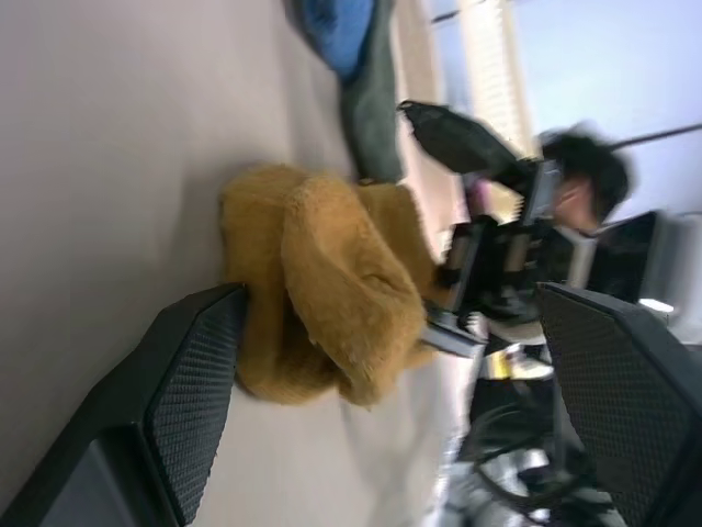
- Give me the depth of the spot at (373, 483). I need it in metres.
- Approximately 0.188 m.
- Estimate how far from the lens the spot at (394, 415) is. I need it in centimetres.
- It's about 22.6 cm away.
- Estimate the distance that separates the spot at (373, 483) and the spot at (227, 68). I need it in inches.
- 6.9 in or so.
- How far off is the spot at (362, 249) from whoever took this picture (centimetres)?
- Around 12.9 cm.
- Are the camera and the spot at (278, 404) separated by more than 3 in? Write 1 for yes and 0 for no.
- 1
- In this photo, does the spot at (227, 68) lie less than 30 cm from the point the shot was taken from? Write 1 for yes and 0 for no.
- 1
